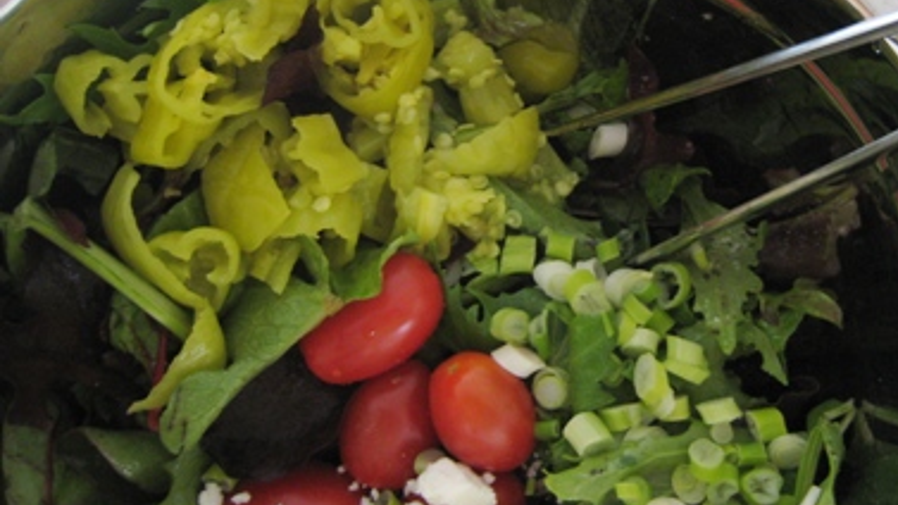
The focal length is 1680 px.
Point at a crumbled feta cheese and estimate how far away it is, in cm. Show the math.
Location: (453, 489)
Edge pixels: (418, 477), (494, 503)
Size in pixels = √((494 - 418)² + (503 - 477)²) = 80 px
Real size ≈ 2.1 cm
Distance from the camera = focal length × real size / size in pixels = 1680 × 2.1 / 80 = 44.1 cm
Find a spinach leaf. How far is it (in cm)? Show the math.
Location: (246, 353)
Edge pixels: (163, 441), (313, 284)
Size in pixels = √((313 - 163)² + (441 - 284)²) = 217 px
Real size ≈ 5.6 cm
Distance from the camera = focal length × real size / size in pixels = 1680 × 5.6 / 217 = 43.4 cm
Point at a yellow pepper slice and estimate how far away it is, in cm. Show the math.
Location: (175, 277)
Edge pixels: (132, 165), (208, 370)
Size in pixels = √((208 - 132)² + (370 - 165)²) = 219 px
Real size ≈ 5.6 cm
Distance from the camera = focal length × real size / size in pixels = 1680 × 5.6 / 219 = 43.0 cm
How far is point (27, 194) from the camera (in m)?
0.423
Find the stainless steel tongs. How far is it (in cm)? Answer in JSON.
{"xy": [887, 27], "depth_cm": 39.6}
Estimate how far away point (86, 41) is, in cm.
42.3
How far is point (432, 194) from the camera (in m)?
0.454
